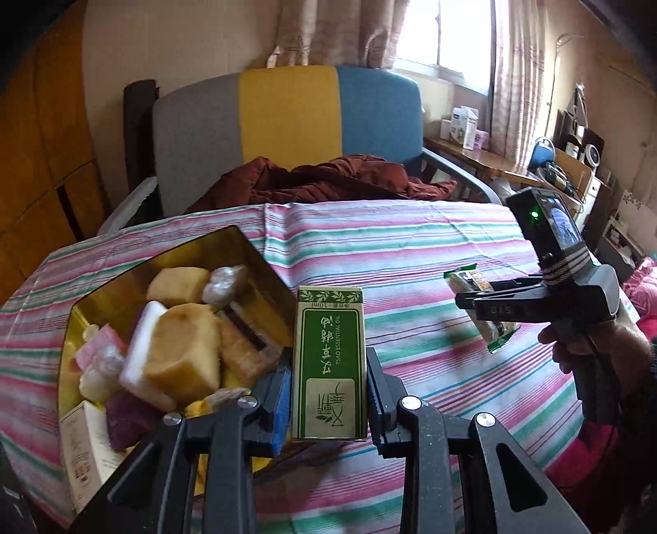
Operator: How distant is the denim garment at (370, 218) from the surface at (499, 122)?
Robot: No denim garment visible.
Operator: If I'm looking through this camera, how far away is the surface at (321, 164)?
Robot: 600 millimeters.
